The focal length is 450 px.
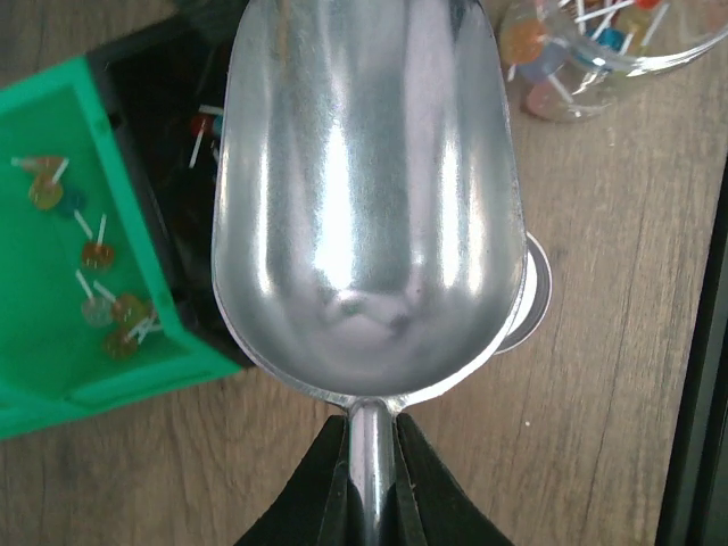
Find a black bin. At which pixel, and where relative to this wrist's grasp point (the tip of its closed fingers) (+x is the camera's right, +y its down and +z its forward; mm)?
(171,137), offset (-113, -114, 156)

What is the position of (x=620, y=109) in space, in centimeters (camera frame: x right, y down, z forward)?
(14.9, -9.9, 26.1)

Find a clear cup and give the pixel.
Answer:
(602, 58)

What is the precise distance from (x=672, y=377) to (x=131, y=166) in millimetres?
333

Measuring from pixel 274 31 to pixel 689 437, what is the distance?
1.070ft

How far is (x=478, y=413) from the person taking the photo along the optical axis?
0.960 ft

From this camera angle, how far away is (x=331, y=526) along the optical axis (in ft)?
0.19

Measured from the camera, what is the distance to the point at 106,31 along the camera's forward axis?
0.29 m

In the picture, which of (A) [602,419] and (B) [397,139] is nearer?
(B) [397,139]

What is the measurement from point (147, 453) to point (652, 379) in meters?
0.35

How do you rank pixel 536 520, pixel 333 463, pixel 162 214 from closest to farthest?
pixel 333 463 < pixel 162 214 < pixel 536 520

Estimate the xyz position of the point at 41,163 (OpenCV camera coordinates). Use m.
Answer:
(-0.209, -0.073, 0.281)

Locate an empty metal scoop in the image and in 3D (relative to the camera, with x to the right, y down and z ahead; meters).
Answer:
(364, 193), at (-0.001, -0.021, 0.114)

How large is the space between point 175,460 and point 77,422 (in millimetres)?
80

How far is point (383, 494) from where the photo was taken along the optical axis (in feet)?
0.22

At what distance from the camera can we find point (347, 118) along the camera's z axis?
11.4cm

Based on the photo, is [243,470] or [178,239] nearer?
[178,239]

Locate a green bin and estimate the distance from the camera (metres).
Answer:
(63,352), 0.283 metres

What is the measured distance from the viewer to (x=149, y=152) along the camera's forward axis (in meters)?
0.22

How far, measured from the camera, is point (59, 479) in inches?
13.23

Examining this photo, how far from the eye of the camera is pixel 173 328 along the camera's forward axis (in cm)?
22.3
